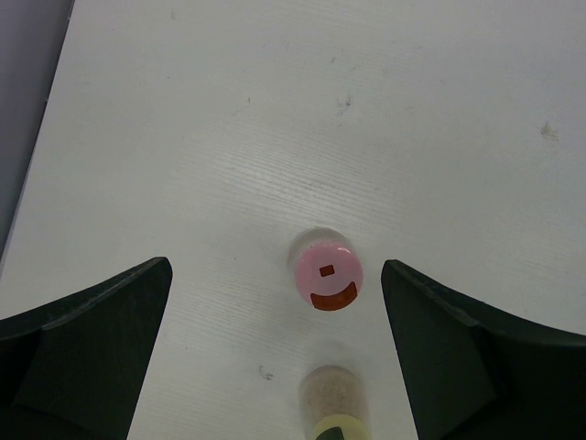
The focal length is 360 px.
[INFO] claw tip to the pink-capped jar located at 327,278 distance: 0.095 m
